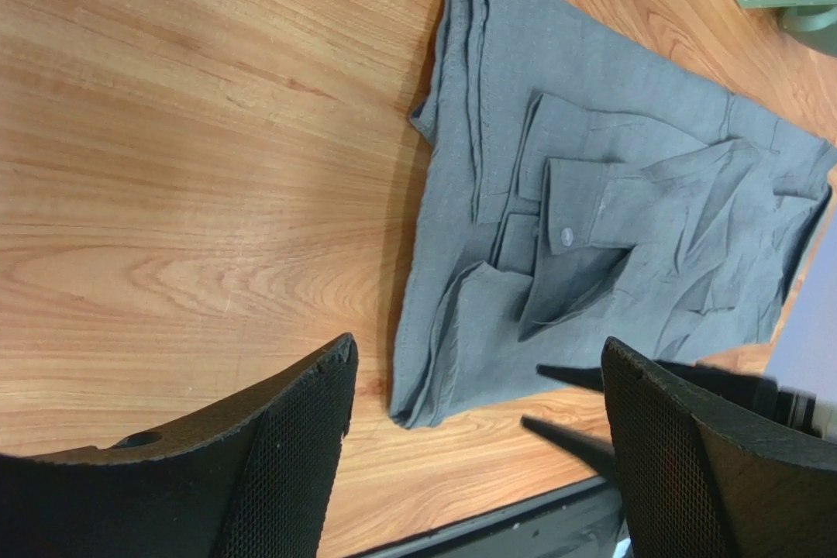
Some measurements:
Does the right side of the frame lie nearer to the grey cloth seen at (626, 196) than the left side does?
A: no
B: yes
B
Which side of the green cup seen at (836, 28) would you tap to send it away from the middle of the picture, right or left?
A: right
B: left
B
